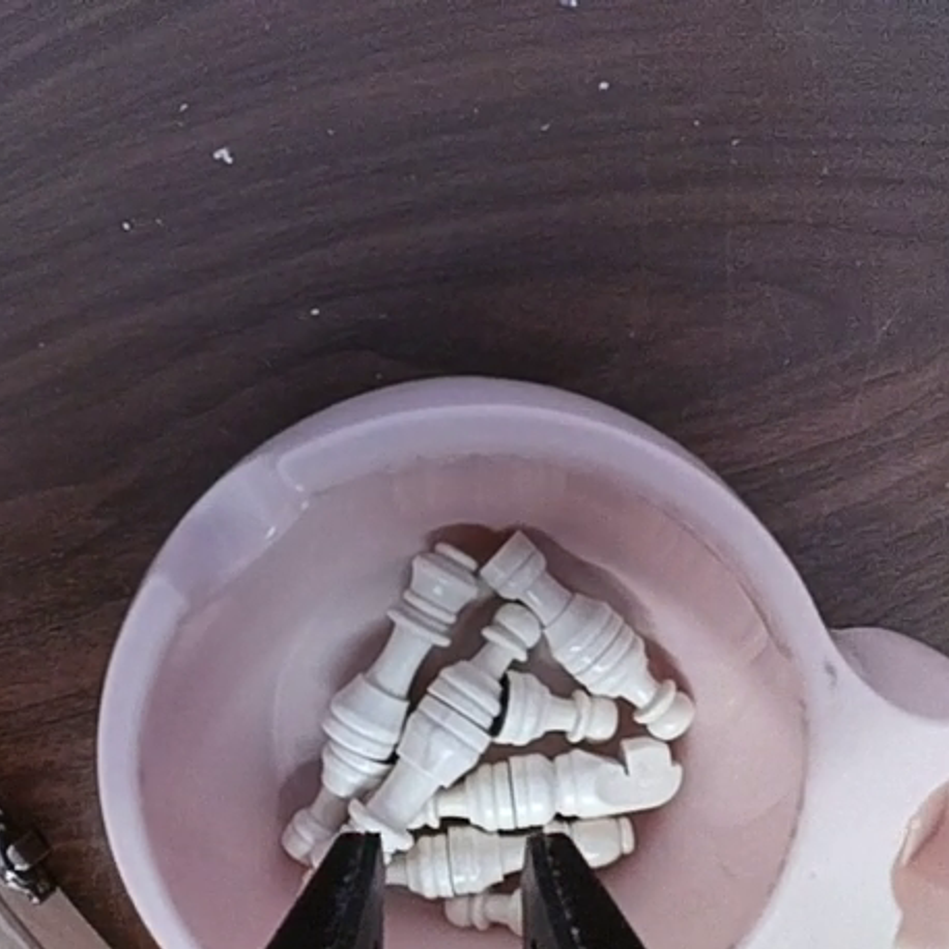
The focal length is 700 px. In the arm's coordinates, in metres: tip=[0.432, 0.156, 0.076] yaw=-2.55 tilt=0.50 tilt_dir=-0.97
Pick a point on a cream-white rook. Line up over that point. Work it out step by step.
Cream-white rook: at (446, 734)
Where the gripper would land: (454, 772)
Error right in the image ≈ -0.002 m
Error up in the image ≈ 0.008 m
Image right, in the arm's axes = (cos(yaw), sin(yaw)) = (cos(-2.55), sin(-2.55)) = (-0.830, -0.558)
Image up, in the arm's axes = (-sin(yaw), cos(yaw)) = (0.558, -0.830)
Move = error right · image right + error up · image up = -0.002 · (-0.830, -0.558) + 0.008 · (0.558, -0.830) = (0.006, -0.006) m
Target = tip + move = (0.432, 0.156) + (0.006, -0.006) = (0.438, 0.150) m
Length of the move = √(0.006² + (-0.006)²) = 0.008 m
Lined up before moving (within 0.02 m)? 0.008 < 0.02, so yes
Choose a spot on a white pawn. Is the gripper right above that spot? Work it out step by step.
White pawn: at (593, 643)
Where the gripper would land: (454, 772)
Error right in the image ≈ 0.029 m
Error up in the image ≈ 0.026 m
Image right, in the arm's axes = (cos(yaw), sin(yaw)) = (cos(-2.55), sin(-2.55)) = (-0.830, -0.558)
Image up, in the arm's axes = (-sin(yaw), cos(yaw)) = (0.558, -0.830)
Move = error right · image right + error up · image up = 0.029 · (-0.830, -0.558) + 0.026 · (0.558, -0.830) = (-0.010, -0.038) m
Target = tip + move = (0.432, 0.156) + (-0.010, -0.038) = (0.422, 0.118) m
Length of the move = √((-0.010)² + (-0.038)²) = 0.039 m
Lined up (within 0.02 m)? 0.039 ≥ 0.02, so no
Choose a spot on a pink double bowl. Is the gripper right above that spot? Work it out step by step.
Pink double bowl: at (842, 844)
Where the gripper would land: (454, 772)
Error right in the image ≈ 0.074 m
Error up in the image ≈ -0.014 m
Image right, in the arm's axes = (cos(yaw), sin(yaw)) = (cos(-2.55), sin(-2.55)) = (-0.830, -0.558)
Image up, in the arm's axes = (-sin(yaw), cos(yaw)) = (0.558, -0.830)
Move = error right · image right + error up · image up = 0.074 · (-0.830, -0.558) + (-0.014) · (0.558, -0.830) = (-0.069, -0.030) m
Target = tip + move = (0.432, 0.156) + (-0.069, -0.030) = (0.363, 0.126) m
Length of the move = √((-0.069)² + (-0.030)²) = 0.075 m
Lined up (within 0.02 m)? 0.075 ≥ 0.02, so no
